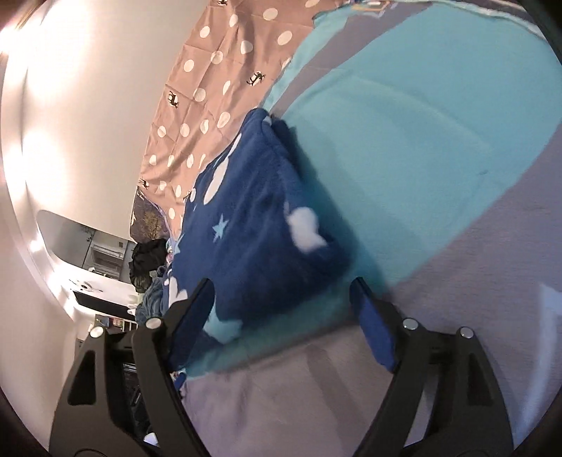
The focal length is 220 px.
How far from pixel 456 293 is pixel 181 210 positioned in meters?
1.136

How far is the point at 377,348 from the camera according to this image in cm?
7.3

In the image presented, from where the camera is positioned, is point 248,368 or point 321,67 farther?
point 321,67

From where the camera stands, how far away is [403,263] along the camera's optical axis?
9.8 cm

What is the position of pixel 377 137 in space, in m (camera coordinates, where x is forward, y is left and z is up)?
(0.139, -0.070, 0.062)

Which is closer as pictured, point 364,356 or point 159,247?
point 364,356

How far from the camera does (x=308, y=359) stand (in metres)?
0.112

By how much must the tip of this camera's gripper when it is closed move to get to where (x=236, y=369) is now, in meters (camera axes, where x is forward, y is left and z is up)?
(0.030, 0.042, -0.097)

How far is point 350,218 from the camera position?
0.441 ft

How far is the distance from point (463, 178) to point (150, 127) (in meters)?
1.381

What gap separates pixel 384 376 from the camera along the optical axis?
74 millimetres

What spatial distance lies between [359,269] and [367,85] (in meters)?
0.175

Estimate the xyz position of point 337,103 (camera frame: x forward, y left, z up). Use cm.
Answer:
(19.2, -5.7, 12.1)

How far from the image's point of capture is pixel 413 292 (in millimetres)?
88

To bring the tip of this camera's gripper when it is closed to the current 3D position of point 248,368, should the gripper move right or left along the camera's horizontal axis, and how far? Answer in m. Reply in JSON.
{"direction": "left", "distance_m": 0.029}

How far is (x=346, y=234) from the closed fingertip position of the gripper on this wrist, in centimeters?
4.9

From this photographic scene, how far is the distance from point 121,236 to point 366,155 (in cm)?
220.9

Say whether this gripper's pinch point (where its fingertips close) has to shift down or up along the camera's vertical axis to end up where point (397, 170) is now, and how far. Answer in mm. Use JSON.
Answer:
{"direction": "up", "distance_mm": 69}

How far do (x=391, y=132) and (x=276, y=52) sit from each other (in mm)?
710

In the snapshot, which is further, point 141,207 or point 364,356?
point 141,207

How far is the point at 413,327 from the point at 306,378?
2.98 inches

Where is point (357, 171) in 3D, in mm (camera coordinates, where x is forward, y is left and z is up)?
(143, -53, 36)

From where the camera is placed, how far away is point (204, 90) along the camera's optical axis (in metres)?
0.820

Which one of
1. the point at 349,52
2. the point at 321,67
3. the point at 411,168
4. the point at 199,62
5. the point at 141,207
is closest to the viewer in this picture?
the point at 411,168

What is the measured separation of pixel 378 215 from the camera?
119 mm

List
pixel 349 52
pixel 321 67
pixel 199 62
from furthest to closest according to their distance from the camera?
1. pixel 199 62
2. pixel 321 67
3. pixel 349 52

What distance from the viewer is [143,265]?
1.210 metres
